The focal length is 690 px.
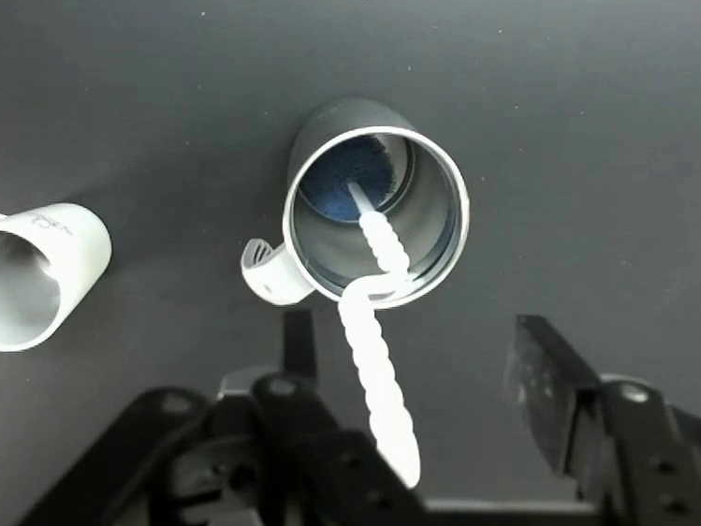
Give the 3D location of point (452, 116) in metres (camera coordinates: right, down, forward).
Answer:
(0.076, -0.111, 0.531)

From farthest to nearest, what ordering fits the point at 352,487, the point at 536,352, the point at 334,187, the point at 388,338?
the point at 388,338 > the point at 334,187 > the point at 536,352 > the point at 352,487

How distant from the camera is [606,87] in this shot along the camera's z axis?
0.532m

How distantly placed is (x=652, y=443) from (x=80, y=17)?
1.662 ft

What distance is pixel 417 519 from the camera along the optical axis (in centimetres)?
8.4

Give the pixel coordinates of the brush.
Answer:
(376, 359)

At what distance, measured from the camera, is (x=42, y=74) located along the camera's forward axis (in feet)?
1.663

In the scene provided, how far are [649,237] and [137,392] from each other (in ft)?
1.445

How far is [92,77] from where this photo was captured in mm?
509

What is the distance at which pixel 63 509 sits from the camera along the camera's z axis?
8.8 centimetres

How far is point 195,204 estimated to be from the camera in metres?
0.539

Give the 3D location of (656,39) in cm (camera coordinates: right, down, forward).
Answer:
(22.1, -16.2, 52.5)

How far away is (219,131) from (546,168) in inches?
9.97

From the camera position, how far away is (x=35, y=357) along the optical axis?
568mm

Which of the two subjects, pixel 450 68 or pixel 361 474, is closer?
pixel 361 474

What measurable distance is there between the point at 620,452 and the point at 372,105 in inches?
16.67

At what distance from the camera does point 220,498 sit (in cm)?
11.5

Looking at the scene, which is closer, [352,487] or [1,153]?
[352,487]
